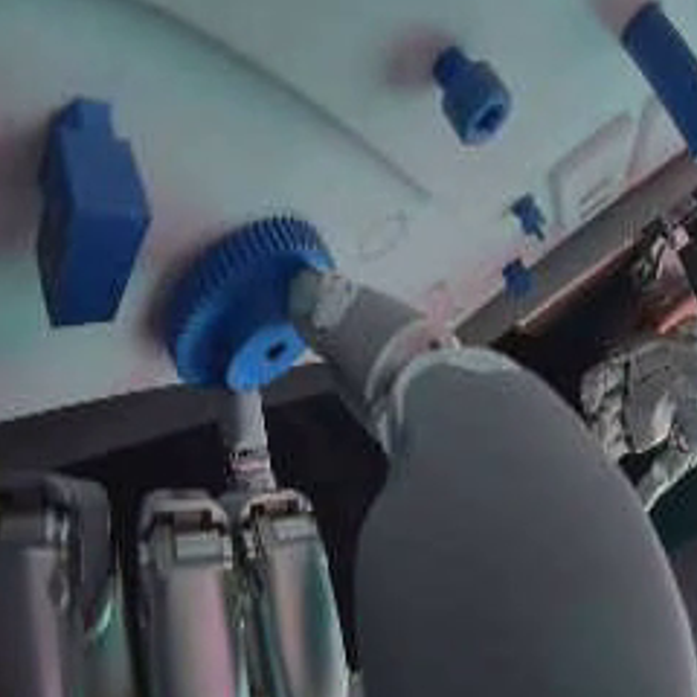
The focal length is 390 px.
Please determine how far apart the spot at pixel (15, 390) and the toothed gear at (248, 297) are. Measure in m. A rough figure will do. Leave out the unit. 0.08
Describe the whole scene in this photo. A robotic hand with metallic and grey fingers reaches toward a pale surface seen at a tilt, with a blue toothed gear at its fingertips. Several other blue parts are on the surface, including a blocky piece, a bolt-like piece with a socket in its head, and a couple of small pieces. Part of what looks like another robotic hand is visible at the right edge.
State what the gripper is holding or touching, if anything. The robotic fingers are touching a blue gear with teeth around its rim.
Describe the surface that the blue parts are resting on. They are on a smooth, pale surface with faint outlines on it and a darker edge.
